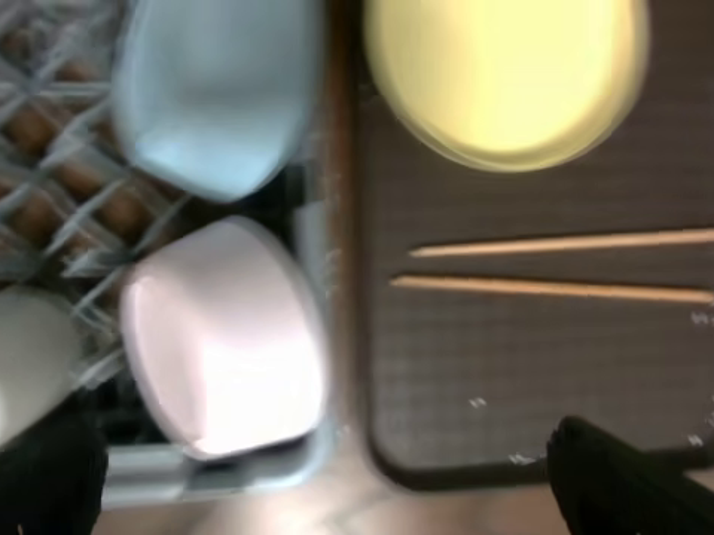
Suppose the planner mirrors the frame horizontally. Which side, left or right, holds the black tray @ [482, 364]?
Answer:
left
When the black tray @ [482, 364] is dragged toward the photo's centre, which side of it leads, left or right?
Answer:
left
